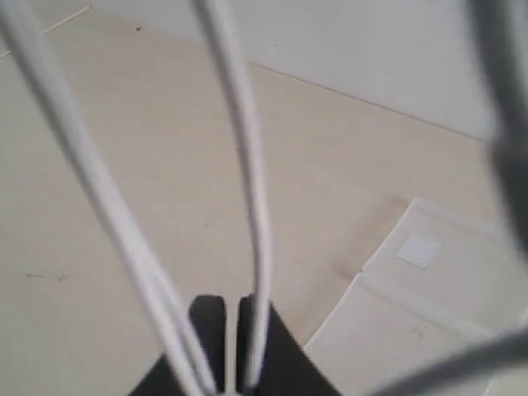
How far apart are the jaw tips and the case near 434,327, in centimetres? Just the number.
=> 32.4
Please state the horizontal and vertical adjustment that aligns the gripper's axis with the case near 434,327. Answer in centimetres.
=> right 14.8, then down 16.5
